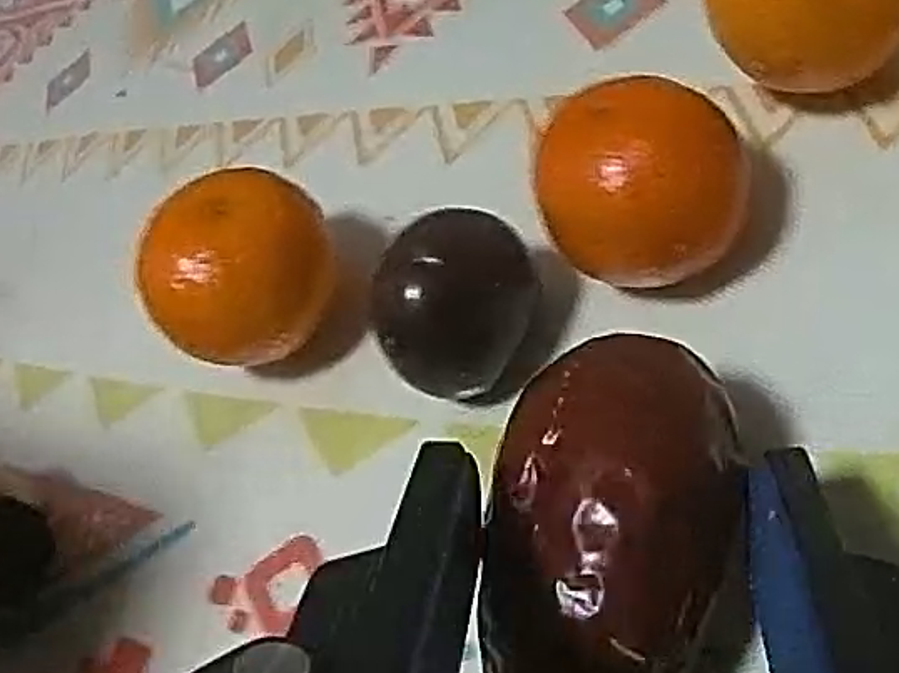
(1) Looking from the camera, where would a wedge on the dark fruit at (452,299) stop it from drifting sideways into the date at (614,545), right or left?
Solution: Right.
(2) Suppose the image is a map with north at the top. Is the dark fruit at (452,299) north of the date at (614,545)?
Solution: Yes.
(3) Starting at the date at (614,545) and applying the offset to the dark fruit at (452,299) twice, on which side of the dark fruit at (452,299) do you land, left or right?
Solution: Left.
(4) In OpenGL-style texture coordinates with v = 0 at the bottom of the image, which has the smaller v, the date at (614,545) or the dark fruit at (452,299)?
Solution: The date.
